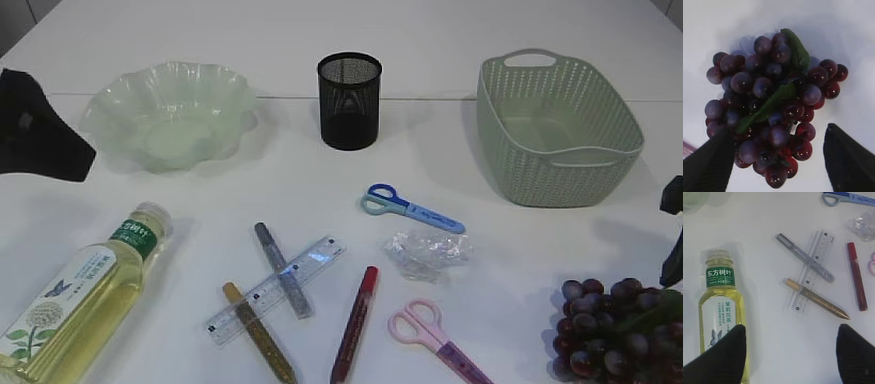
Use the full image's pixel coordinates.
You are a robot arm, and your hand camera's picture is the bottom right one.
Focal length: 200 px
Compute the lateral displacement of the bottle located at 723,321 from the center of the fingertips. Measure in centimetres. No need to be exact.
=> 9 left
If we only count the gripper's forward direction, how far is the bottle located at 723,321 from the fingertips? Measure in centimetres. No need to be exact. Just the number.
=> 14
